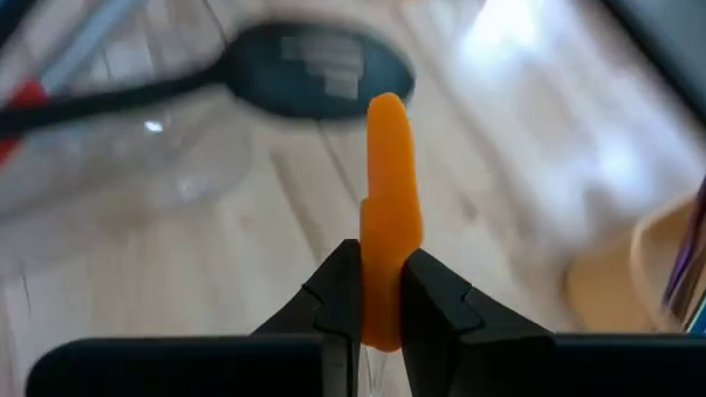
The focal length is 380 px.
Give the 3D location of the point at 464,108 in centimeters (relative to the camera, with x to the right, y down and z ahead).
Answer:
(9.3, -7.6, 32.0)

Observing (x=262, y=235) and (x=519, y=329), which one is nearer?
(x=519, y=329)

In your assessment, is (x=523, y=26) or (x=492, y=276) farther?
(x=523, y=26)

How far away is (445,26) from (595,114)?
0.515ft

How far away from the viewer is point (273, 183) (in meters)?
0.27

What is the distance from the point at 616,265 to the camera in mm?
249

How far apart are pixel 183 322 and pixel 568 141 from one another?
328 mm

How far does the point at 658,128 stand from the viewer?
351 millimetres

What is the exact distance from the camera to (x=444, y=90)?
323mm

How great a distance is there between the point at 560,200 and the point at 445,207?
0.323 ft

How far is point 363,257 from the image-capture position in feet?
0.30

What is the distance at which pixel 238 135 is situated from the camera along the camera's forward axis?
27.6cm

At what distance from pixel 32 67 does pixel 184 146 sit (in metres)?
0.12

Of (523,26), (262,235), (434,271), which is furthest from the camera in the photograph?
(523,26)

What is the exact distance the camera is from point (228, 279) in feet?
0.79

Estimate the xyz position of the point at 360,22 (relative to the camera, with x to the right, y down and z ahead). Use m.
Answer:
(0.006, -0.155, 0.333)

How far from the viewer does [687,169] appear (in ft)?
1.11

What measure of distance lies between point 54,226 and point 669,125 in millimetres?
503

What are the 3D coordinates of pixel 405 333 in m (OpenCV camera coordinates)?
(0.013, 0.033, 0.093)

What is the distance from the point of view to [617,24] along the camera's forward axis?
394 millimetres

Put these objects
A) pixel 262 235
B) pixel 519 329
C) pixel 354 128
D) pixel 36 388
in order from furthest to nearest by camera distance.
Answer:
pixel 354 128 > pixel 262 235 > pixel 519 329 > pixel 36 388

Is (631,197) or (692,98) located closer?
(631,197)

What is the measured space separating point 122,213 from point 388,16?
0.27m
